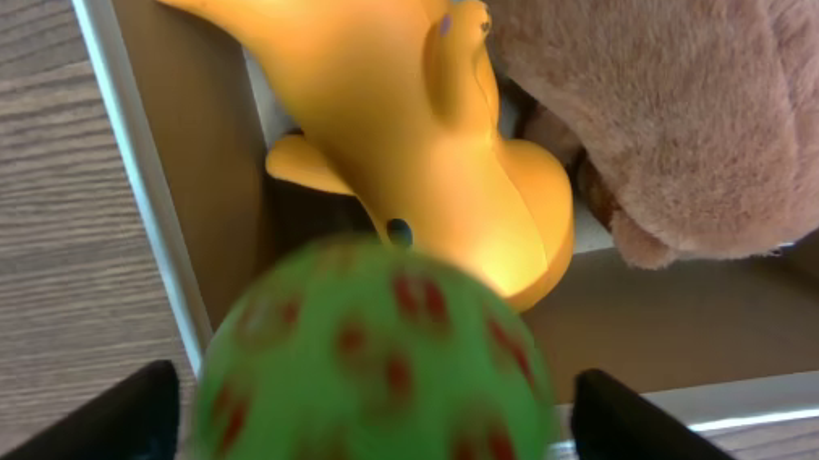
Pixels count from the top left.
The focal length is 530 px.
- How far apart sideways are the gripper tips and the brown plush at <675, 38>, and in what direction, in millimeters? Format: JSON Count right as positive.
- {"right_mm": 69}
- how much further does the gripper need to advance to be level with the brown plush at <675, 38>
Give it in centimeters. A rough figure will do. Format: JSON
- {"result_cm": 5}
